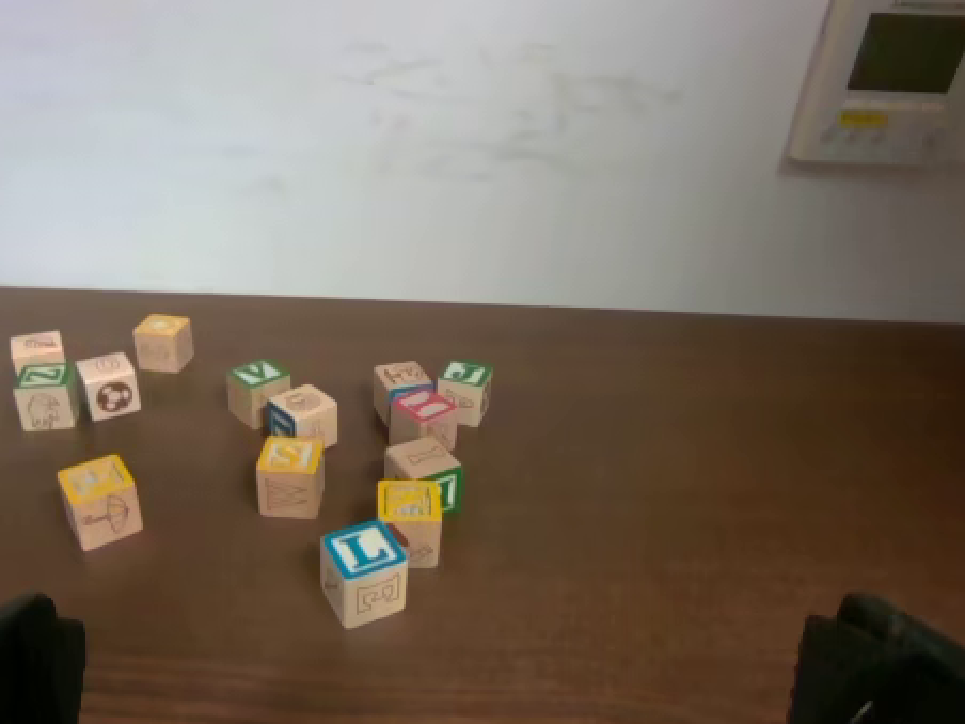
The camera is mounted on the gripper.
**Is the target, the yellow block seen at [95, 479], left or right of where the fingers are?**
left

**How far should the end effector advance along its axis to be level with the yellow block seen at [95, 479] (centimeters)?**
approximately 21.6 centimeters

